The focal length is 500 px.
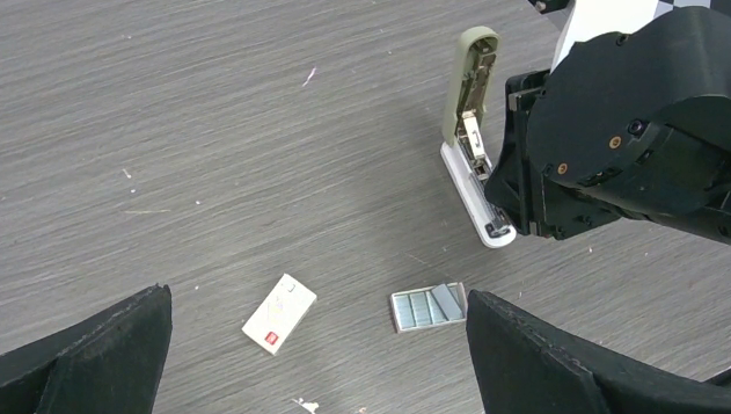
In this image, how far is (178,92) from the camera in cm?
45.0

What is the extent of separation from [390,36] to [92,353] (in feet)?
1.517

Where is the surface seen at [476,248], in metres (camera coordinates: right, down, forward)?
(0.093, 0.036, 0.428)

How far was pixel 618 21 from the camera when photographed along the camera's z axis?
0.878 ft

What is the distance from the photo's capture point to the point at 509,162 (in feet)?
1.151

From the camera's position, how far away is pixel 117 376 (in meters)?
0.102

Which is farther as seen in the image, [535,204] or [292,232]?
[292,232]

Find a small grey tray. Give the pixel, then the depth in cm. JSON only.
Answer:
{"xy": [429, 305], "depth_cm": 39.4}

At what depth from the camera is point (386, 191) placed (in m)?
0.437

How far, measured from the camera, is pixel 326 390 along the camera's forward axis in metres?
0.367

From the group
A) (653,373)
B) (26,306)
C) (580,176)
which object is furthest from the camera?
(26,306)

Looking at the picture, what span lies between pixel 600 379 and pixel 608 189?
0.126 meters

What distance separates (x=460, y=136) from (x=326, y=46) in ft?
0.530

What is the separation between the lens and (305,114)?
45.8 cm

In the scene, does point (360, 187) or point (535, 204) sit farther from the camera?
point (360, 187)

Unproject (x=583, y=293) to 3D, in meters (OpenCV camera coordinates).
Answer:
(0.179, 0.072, 0.424)

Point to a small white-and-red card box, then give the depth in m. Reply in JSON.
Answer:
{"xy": [280, 311], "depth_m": 0.369}

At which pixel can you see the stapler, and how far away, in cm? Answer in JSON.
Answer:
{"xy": [469, 130], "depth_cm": 41.9}

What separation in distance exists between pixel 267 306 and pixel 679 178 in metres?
0.275

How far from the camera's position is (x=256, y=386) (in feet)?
1.184
